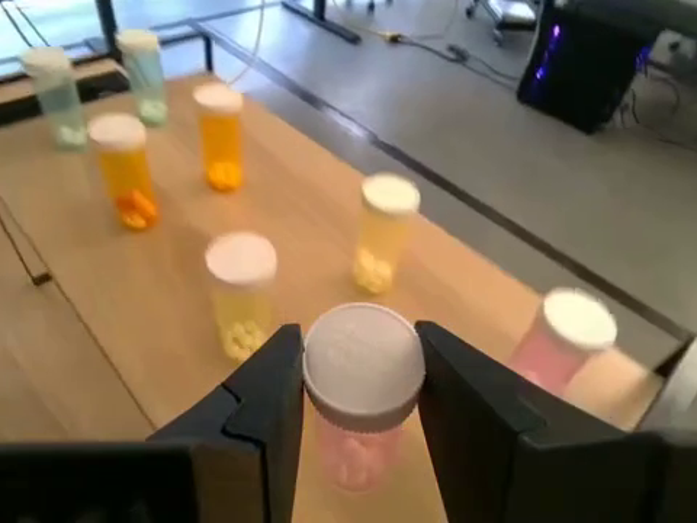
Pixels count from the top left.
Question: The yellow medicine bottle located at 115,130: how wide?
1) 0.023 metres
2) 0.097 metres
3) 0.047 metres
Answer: 1

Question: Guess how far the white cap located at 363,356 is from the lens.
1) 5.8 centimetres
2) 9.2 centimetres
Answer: 2

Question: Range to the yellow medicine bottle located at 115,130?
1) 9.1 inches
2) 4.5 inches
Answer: 1

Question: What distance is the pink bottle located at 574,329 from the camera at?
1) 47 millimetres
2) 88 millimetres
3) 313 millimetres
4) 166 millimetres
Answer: 4

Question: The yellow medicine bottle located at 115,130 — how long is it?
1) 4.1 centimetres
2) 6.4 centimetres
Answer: 2

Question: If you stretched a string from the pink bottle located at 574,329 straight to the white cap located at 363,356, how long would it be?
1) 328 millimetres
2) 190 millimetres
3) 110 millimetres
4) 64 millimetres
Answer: 3

